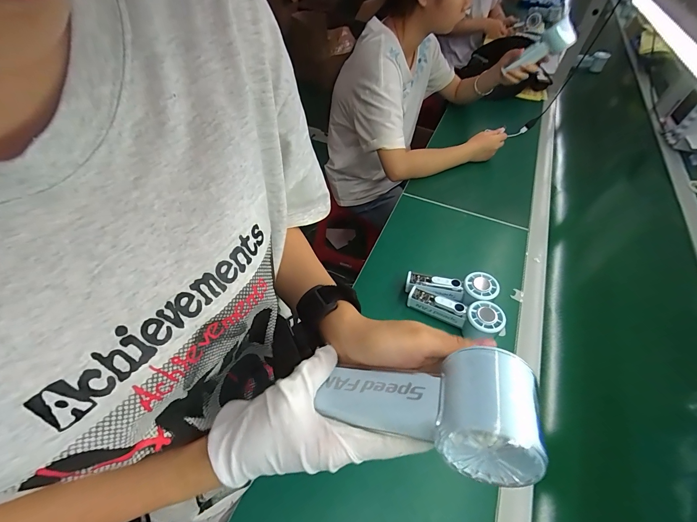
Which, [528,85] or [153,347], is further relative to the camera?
[528,85]

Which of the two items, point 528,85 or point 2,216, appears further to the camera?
point 528,85

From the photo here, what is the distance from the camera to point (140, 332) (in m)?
0.165

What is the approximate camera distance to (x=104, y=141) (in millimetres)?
153

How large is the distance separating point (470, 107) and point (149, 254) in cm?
126.4

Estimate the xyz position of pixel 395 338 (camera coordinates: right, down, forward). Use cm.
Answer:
(3.4, 5.5, 22.1)

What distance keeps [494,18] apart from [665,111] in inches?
33.29

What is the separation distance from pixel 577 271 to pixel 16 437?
1.595m

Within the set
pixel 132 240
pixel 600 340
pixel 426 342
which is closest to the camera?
pixel 132 240

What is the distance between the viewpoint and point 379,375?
223mm

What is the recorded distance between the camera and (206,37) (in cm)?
17.6

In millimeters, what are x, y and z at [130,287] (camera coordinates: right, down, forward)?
(-114, 14, 164)

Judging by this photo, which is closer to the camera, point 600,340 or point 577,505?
point 577,505

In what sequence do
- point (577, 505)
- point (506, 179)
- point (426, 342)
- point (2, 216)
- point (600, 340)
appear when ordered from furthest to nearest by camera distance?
point (600, 340) → point (506, 179) → point (577, 505) → point (426, 342) → point (2, 216)

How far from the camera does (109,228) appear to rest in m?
0.161

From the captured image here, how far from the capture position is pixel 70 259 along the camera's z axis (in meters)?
0.149

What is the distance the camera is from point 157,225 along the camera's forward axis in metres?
0.174

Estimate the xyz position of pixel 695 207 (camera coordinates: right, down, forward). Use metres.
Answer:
(0.821, -0.125, 0.747)

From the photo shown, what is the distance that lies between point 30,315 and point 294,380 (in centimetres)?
14.1

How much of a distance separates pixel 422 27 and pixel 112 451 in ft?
3.006

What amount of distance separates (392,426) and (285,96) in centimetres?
24.9

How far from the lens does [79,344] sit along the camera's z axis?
149 mm

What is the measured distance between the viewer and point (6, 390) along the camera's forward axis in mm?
133
